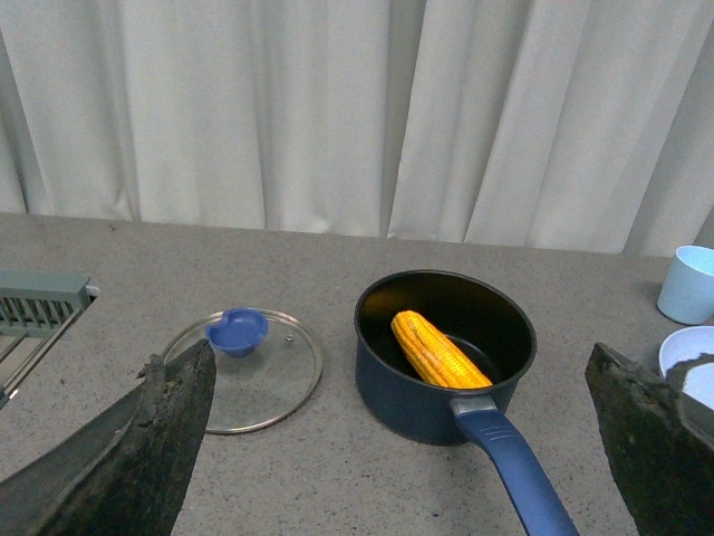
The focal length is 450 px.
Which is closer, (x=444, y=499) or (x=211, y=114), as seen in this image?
(x=444, y=499)

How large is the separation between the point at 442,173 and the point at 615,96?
0.806 ft

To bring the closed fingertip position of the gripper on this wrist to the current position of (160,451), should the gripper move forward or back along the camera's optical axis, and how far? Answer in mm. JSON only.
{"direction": "back", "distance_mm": 27}

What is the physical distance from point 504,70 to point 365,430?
485mm

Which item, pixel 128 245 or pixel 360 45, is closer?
pixel 360 45

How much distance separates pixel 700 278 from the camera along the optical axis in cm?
54.0

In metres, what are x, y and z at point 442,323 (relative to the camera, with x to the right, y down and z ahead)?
(0.098, 0.055, 0.512)

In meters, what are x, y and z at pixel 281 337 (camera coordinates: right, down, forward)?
(-0.086, 0.072, 0.512)

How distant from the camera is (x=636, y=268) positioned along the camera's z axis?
27.14 inches

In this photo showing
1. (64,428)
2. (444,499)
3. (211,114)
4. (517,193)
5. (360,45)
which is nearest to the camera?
(444,499)

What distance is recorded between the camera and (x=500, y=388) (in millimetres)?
357

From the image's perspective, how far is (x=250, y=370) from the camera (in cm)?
46.8

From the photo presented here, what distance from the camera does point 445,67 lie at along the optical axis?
559 mm

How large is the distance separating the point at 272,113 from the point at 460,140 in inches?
10.61

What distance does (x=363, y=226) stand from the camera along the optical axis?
0.710m

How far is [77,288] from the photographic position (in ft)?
1.868

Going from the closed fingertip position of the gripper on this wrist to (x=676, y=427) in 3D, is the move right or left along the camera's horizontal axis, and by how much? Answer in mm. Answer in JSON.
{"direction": "right", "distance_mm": 44}

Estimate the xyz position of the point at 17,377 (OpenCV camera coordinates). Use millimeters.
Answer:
(-350, 106, 454)

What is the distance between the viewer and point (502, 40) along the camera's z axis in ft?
1.854

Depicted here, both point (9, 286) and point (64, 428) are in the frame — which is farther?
point (9, 286)

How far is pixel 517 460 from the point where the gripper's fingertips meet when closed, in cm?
23.5

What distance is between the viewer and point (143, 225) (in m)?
0.714

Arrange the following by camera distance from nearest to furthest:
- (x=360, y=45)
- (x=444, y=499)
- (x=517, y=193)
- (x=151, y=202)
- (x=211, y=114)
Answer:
(x=444, y=499)
(x=360, y=45)
(x=211, y=114)
(x=517, y=193)
(x=151, y=202)

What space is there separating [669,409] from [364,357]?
339mm

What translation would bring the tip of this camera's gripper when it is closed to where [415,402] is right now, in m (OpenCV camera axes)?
(0.040, 0.085, 0.271)

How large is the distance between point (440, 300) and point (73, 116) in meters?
0.575

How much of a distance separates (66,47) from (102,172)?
0.173 meters
